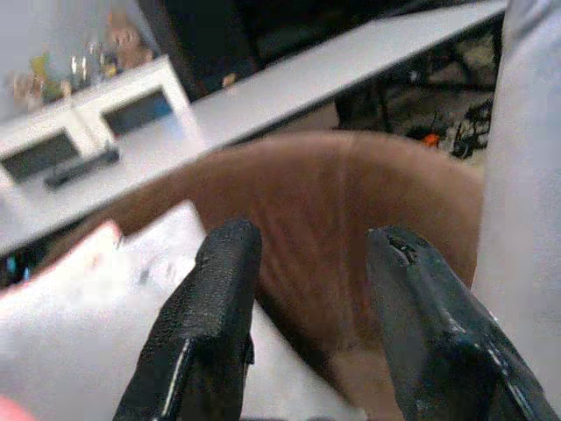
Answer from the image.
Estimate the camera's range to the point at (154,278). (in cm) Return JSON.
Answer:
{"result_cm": 40.6}
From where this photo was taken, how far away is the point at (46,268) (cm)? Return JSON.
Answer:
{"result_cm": 59.6}
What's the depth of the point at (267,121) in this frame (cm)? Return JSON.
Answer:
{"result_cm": 79.3}
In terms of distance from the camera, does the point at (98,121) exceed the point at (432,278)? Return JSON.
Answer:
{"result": true}
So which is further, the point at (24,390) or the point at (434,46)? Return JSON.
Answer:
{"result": "point at (434,46)"}
